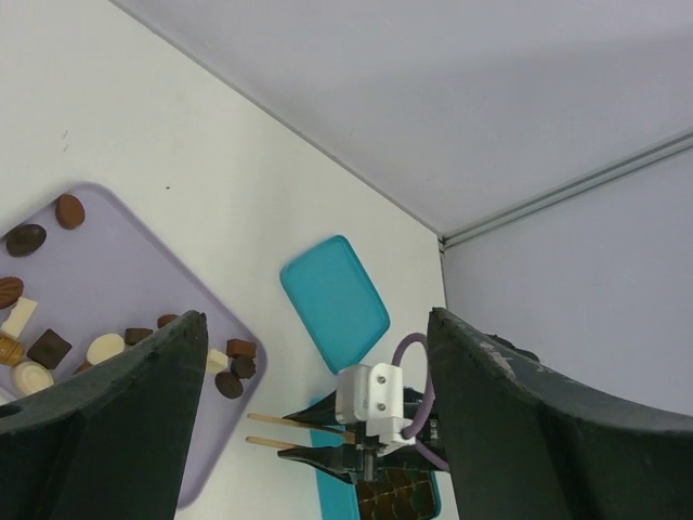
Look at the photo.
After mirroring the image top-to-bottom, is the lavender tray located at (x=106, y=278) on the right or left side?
left
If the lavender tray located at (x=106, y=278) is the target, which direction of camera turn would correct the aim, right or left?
left
